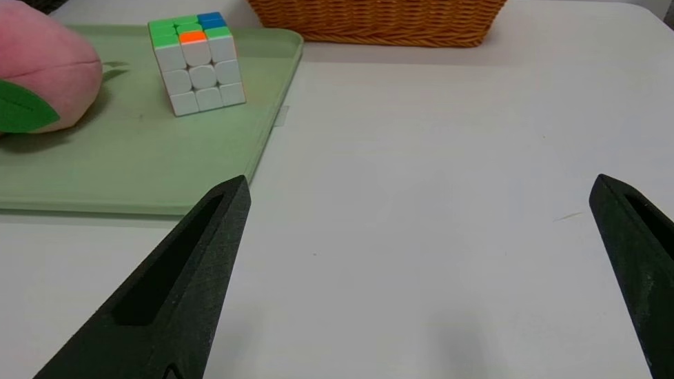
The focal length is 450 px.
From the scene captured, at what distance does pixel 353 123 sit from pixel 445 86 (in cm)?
9.8

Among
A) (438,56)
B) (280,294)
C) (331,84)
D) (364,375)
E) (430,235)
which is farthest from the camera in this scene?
(438,56)

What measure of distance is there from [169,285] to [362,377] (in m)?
0.13

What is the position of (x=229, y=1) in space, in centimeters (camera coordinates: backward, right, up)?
(-55.8, -12.7, 22.4)

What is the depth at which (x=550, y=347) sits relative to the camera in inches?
7.51

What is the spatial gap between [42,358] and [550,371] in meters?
0.22

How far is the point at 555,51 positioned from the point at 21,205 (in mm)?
454

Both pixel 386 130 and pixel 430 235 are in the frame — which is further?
pixel 386 130

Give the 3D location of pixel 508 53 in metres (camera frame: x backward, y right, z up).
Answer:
(-0.430, 0.169, 0.134)

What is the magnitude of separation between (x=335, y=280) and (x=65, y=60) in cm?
23.7

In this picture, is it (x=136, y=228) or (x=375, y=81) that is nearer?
(x=136, y=228)

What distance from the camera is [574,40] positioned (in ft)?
1.48

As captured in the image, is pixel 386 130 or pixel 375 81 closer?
pixel 386 130

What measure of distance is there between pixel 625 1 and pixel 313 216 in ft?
1.74

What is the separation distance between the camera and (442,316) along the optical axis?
0.21 m

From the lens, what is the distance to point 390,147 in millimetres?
317

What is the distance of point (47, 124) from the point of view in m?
0.31

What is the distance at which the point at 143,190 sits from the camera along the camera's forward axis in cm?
29.1

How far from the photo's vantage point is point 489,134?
324 millimetres

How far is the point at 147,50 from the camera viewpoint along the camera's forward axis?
45.2cm

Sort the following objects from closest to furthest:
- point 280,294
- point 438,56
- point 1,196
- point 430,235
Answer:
1. point 280,294
2. point 430,235
3. point 1,196
4. point 438,56

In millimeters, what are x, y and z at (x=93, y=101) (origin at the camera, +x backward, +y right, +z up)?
(-377, -192, 69)

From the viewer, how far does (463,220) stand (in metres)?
0.26
